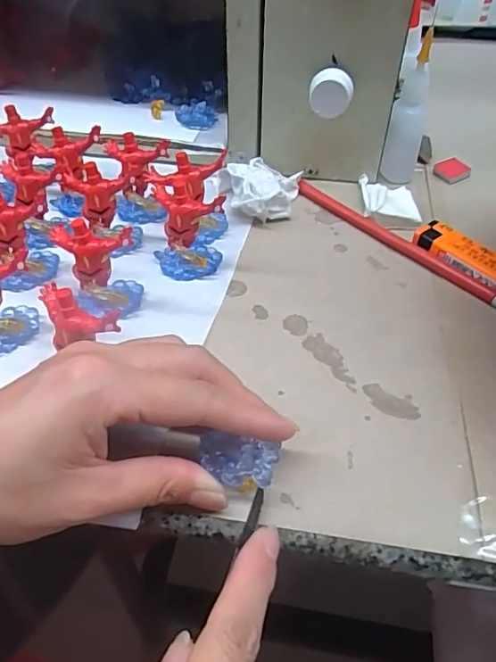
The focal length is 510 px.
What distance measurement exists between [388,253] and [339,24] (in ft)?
0.440

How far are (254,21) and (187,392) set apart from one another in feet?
0.789

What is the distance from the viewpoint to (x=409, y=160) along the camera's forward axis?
1.145 ft

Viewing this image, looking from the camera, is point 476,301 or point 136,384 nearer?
point 136,384

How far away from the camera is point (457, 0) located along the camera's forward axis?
0.570 m

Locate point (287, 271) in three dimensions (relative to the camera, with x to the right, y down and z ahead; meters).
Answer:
(0.023, -0.034, 0.294)

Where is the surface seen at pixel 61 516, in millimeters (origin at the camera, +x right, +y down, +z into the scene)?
(-60, 60, 163)

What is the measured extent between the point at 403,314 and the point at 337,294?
0.037 m

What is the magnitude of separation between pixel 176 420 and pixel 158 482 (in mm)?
25

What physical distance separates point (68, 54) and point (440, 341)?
1.366 ft

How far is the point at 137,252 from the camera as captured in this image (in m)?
0.305

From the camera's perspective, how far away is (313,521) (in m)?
0.191

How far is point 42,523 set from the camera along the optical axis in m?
0.163

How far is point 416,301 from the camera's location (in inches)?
10.83

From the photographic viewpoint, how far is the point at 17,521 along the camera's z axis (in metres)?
0.159

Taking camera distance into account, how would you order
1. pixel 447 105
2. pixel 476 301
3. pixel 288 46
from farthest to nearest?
pixel 447 105, pixel 288 46, pixel 476 301

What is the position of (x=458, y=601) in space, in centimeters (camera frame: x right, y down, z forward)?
(15.2, 19.5, 36.5)

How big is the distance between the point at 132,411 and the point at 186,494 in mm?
42

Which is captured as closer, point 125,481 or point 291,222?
point 125,481

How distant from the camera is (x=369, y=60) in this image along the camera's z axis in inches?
11.80

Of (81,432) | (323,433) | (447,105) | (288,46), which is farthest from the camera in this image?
(447,105)

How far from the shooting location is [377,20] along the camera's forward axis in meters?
0.284

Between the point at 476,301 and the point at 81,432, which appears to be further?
the point at 476,301
